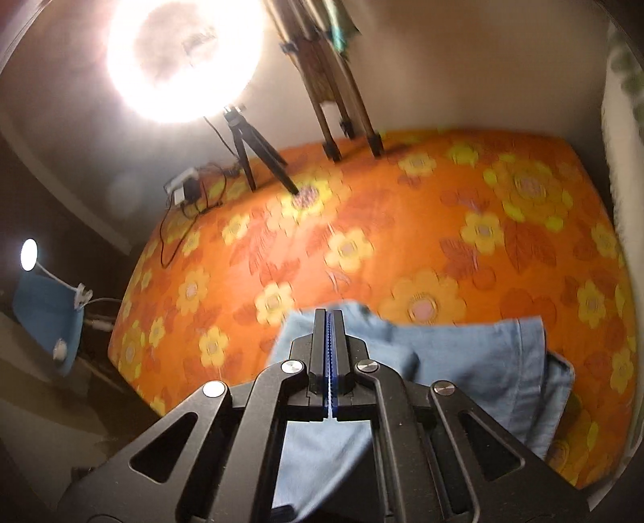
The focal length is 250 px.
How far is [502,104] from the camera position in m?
0.314

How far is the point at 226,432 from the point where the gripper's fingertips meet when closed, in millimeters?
82

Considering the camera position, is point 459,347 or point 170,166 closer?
point 459,347

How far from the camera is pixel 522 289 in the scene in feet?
0.752

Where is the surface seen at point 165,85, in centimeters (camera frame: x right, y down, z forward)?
(-27.6, -29.4, 29.1)

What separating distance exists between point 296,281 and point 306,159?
280 mm

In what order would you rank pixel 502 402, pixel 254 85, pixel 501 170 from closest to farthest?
pixel 502 402, pixel 501 170, pixel 254 85

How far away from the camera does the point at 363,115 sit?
35.8 centimetres

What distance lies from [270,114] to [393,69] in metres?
0.275

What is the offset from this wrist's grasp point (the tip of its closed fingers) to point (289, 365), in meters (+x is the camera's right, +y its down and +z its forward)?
(-0.013, 0.001, -0.052)

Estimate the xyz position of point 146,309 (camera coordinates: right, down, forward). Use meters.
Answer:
(-0.429, 0.135, 0.480)

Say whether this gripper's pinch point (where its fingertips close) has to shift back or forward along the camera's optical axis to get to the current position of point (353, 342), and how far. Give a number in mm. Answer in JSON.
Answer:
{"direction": "back", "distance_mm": 34}

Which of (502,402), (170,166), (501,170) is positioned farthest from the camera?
(170,166)

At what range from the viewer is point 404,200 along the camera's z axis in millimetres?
358

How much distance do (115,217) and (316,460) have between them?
1.626 metres

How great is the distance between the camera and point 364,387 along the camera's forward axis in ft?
0.240

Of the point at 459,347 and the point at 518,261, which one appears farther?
the point at 518,261

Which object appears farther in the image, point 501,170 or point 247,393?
point 501,170

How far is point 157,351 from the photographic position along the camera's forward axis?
394 mm

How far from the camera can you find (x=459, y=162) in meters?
0.357

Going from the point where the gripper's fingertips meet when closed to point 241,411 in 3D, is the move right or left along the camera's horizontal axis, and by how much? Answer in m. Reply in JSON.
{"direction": "left", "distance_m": 0.026}

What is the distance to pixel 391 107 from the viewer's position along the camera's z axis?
0.411 metres

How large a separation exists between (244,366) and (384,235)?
0.272 metres

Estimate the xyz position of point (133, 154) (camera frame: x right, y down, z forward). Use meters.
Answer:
(-0.654, -0.343, 0.618)

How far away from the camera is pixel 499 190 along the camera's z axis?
0.998 feet

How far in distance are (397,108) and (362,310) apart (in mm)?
389

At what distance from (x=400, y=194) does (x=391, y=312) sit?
188 millimetres
